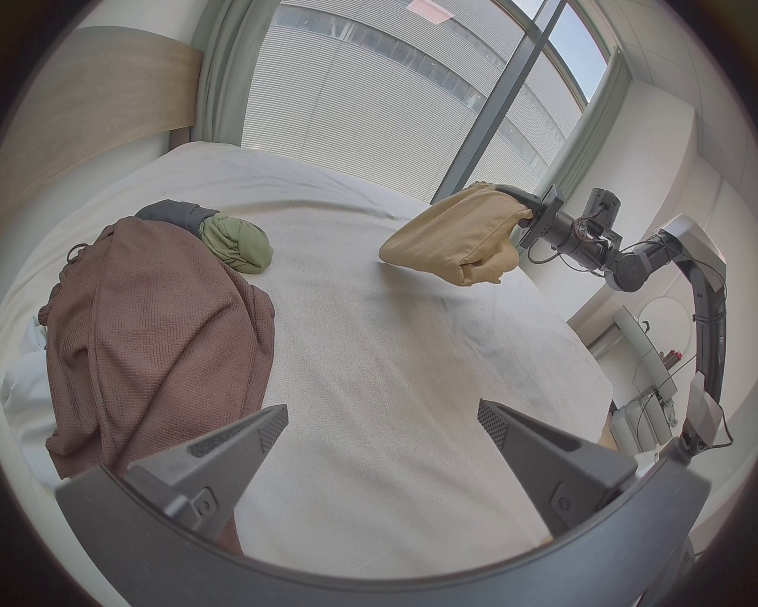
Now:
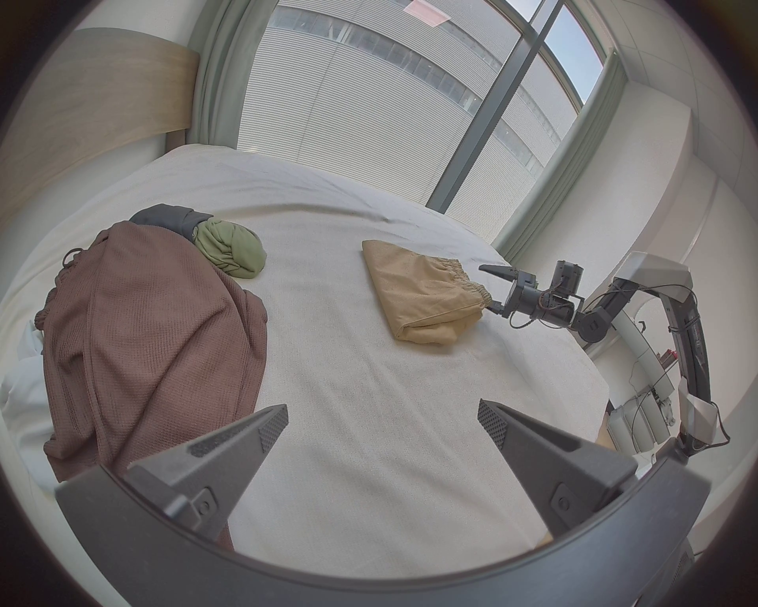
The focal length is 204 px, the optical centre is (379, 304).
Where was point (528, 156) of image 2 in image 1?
[532, 154]
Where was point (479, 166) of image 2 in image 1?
[483, 164]
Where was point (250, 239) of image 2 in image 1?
[257, 234]
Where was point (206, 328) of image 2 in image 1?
[213, 322]
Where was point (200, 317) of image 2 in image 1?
[208, 311]
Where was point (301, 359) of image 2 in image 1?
[308, 354]
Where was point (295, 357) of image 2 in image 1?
[302, 352]
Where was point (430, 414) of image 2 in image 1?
[436, 410]
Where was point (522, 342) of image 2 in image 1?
[527, 339]
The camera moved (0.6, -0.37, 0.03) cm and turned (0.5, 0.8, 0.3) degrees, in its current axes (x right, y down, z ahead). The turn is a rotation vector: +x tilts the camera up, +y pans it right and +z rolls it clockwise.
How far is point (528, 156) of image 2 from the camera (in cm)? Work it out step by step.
Match in image 1: (532, 154)
Lens distortion: too large to triangulate
Estimated depth ~ 115.7 cm
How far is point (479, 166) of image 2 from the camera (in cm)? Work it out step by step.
Match in image 1: (483, 164)
Lens distortion: too large to triangulate
Estimated depth ~ 119.1 cm
